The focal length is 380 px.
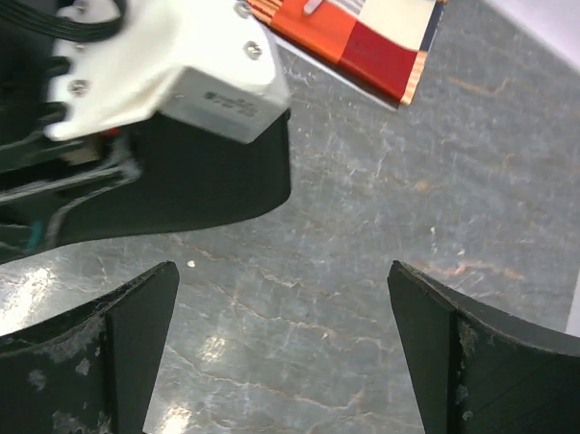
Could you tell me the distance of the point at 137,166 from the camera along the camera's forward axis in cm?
14.1

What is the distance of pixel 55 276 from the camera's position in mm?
335

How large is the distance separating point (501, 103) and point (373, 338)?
38.5cm

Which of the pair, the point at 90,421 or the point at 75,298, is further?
the point at 75,298

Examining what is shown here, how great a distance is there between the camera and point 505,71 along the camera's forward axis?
1.810ft

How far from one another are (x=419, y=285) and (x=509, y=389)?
0.048 m

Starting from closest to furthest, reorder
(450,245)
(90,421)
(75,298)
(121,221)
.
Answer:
(90,421), (121,221), (75,298), (450,245)

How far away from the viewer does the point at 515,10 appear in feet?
1.890

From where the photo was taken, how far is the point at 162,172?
0.172 meters

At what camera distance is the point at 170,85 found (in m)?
0.112

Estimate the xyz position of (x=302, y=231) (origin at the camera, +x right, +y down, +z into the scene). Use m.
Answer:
(0.014, 0.016, 0.412)

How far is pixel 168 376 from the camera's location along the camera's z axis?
0.346 metres

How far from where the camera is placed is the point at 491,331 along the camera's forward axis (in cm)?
8.0

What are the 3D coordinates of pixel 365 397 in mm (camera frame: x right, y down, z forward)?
(81, 192, 396)

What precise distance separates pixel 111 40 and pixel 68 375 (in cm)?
10.3

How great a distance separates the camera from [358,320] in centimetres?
41.0

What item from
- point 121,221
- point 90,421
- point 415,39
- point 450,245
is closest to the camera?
point 90,421

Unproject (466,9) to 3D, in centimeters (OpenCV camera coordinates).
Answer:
(26.2, -30.9, 55.4)

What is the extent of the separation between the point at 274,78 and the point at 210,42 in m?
0.024

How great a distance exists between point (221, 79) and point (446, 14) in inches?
21.68

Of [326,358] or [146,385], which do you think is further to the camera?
[326,358]

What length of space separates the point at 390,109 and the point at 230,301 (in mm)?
306

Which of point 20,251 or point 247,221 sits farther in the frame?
point 247,221
